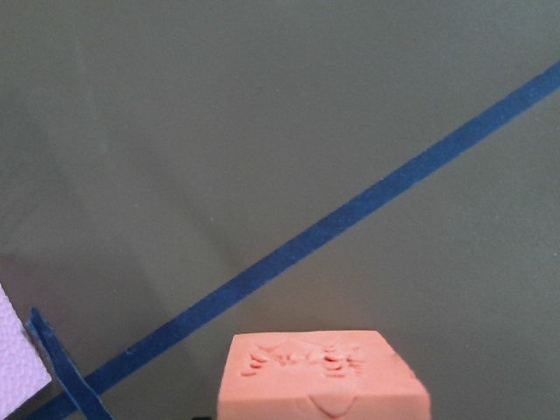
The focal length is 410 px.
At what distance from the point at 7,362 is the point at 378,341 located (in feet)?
0.466

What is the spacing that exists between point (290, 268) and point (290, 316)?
0.81 inches

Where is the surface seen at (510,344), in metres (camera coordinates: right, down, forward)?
(0.101, 0.058, 0.177)

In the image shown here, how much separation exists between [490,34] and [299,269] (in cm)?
12.9

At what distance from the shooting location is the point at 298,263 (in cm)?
17.3

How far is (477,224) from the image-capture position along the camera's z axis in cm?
17.5

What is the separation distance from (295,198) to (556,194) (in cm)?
11.3

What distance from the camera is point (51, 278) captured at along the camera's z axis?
0.170 metres

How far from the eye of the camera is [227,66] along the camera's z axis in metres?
0.170

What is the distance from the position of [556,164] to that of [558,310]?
0.064 m

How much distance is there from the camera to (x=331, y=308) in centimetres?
17.4

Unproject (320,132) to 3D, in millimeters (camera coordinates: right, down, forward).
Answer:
(17, -34, 172)

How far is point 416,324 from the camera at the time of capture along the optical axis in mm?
176

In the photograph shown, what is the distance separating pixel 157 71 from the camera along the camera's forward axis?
16.9 cm

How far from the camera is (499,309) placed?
17.7 cm

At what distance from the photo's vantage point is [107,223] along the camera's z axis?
0.170 metres

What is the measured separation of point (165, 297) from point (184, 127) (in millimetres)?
72

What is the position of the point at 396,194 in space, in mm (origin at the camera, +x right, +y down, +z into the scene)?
(50, -7, 174)
